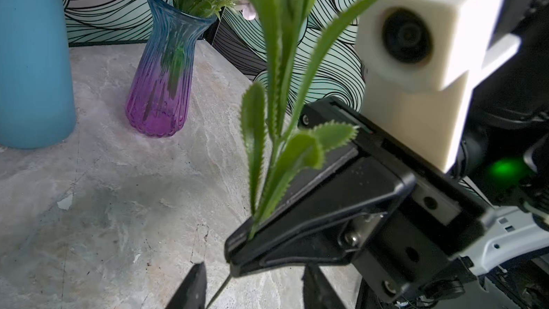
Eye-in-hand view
<question>How far ahead of your fingertips is the purple vase at column 157, row 104, counting only the way the gripper faces?
Options: 11.8 cm | 30.9 cm | 19.1 cm | 7.3 cm</question>
<answer>30.9 cm</answer>
<question>In which lateral direction, left or right, does the purple vase at column 157, row 104 sit relative to the gripper?
Options: left | right</question>
<answer>left</answer>
